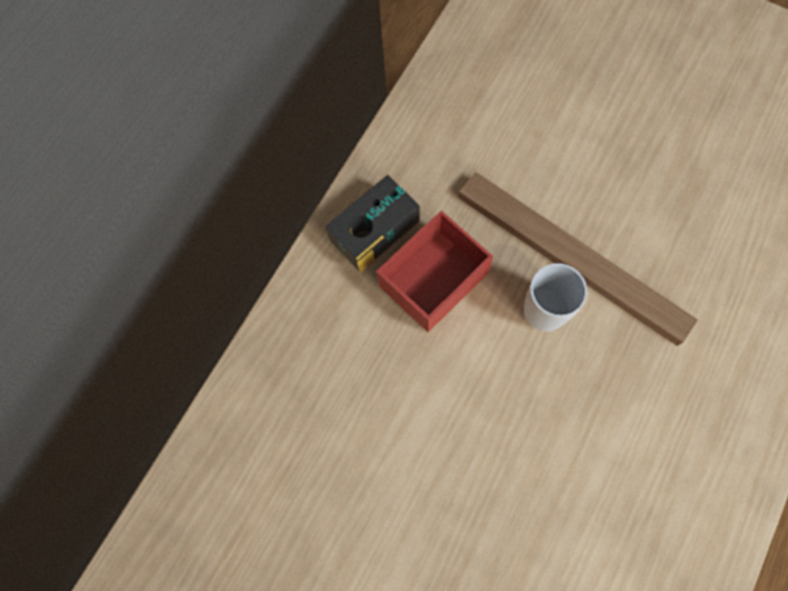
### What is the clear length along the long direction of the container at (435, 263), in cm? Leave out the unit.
8.8

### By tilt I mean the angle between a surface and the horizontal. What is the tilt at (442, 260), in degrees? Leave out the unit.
0

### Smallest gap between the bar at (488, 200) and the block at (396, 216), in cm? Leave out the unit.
5.1

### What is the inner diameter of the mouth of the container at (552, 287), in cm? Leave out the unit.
5.1

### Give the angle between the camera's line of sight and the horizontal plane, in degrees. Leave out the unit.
72

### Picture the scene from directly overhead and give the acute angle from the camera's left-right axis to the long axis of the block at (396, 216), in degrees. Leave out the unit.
43

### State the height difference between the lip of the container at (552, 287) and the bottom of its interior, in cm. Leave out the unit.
6.3

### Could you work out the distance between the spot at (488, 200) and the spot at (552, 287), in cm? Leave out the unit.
11.8

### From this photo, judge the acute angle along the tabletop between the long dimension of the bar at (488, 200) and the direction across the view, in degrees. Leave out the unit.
38

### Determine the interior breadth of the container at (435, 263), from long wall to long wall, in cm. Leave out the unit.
6.7

